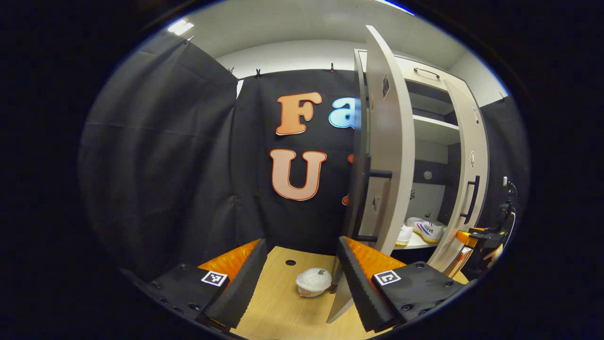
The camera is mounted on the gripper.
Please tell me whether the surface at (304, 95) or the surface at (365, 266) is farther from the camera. The surface at (304, 95)
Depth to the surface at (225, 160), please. About 84.9 centimetres
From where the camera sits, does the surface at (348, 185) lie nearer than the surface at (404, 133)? Nope
